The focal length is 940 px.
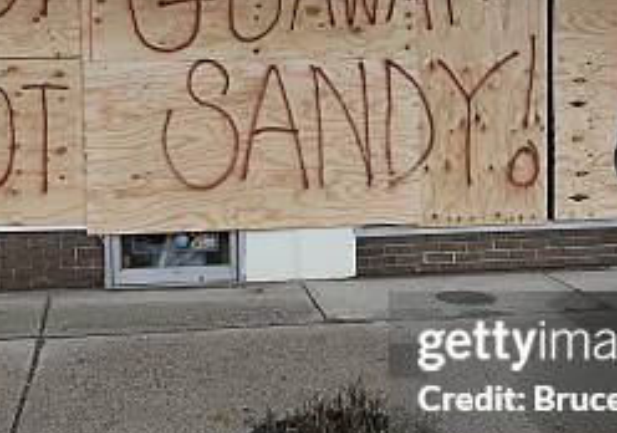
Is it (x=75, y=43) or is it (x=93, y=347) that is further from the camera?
(x=75, y=43)

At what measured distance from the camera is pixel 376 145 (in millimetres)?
7196

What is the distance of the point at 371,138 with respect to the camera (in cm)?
718

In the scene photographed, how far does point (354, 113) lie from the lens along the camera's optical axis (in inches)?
281

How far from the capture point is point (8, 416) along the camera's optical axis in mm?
4453

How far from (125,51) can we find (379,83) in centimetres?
192

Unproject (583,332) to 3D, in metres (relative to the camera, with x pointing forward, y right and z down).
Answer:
(6.07, 1.72, 0.72)

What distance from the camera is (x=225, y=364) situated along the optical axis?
17.2 ft

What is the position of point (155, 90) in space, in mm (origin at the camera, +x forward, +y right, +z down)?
(6809, -1122, -921)

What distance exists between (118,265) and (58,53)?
1606 mm

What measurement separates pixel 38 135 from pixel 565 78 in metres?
4.09

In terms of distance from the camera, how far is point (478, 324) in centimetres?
604

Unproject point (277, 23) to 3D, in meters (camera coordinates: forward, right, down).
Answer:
(6.97, -0.24, -1.44)

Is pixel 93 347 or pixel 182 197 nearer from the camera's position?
pixel 93 347

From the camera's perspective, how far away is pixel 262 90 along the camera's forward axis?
697 cm

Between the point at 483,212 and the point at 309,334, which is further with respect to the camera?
the point at 483,212

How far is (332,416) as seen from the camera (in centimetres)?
295

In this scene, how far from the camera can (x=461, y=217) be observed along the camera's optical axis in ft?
24.6

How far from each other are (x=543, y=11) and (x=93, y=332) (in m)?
4.26

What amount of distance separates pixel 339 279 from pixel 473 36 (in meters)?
2.15

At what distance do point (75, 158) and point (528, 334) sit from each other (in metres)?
3.36
